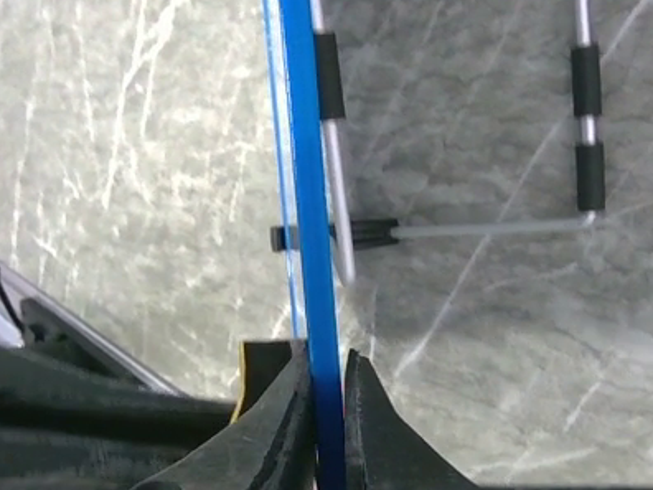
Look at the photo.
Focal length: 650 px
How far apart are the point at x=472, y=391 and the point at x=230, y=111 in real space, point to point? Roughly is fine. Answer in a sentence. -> Measured point to point, the point at x=472, y=391 and the point at x=230, y=111 are 0.21 m apart.
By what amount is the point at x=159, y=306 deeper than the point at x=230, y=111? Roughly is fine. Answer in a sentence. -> The camera's distance to the point at x=159, y=306 is greater than its distance to the point at x=230, y=111 by 0.10 m.
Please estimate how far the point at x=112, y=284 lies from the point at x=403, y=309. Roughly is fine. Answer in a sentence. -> Measured in 3D, the distance from the point at x=112, y=284 to the point at x=403, y=309 is 0.30 m.
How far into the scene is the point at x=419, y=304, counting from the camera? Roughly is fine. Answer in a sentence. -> The range from the camera to the point at x=419, y=304 is 0.32 m.
